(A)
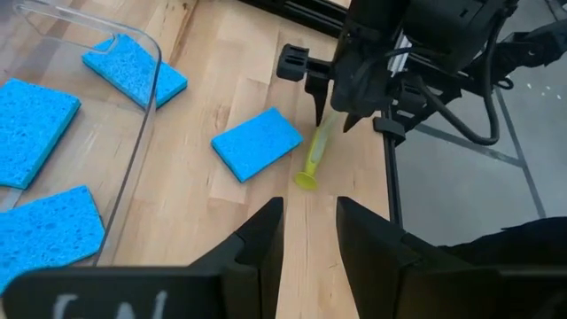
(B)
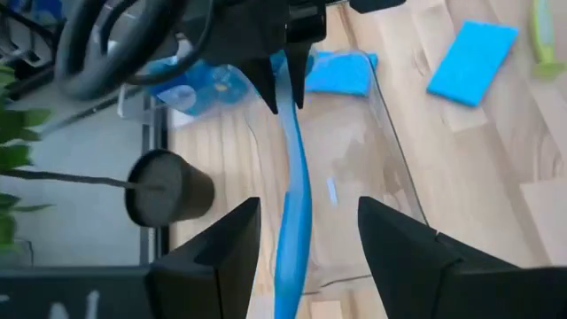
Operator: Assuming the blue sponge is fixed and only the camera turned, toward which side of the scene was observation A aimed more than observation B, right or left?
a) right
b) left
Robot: a) right
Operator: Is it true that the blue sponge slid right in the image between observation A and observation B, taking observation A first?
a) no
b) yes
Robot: b) yes
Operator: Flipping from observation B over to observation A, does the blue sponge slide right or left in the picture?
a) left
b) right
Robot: a) left
